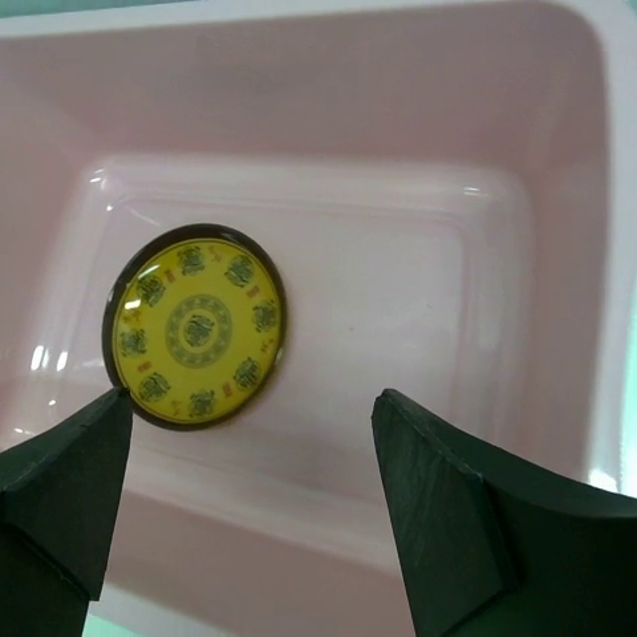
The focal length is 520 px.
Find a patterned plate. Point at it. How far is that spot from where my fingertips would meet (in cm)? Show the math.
Where the fingertips would meet: at (251, 401), depth: about 14.9 cm
Patterned plate: at (194, 325), depth: about 39.0 cm
Ahead = object depth - fingertip depth = 39.0 - 14.9 = 24.1 cm
Right of the fingertips: about -4.7 cm
Down from the fingertips: about -2.1 cm
Straight-line distance = sqrt(ahead^2 + right^2 + down^2) = sqrt(24.1^2 + (-4.7)^2 + (-2.1)^2) = 24.6 cm
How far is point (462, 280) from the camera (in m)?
0.342
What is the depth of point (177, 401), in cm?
38.1
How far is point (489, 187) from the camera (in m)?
0.347
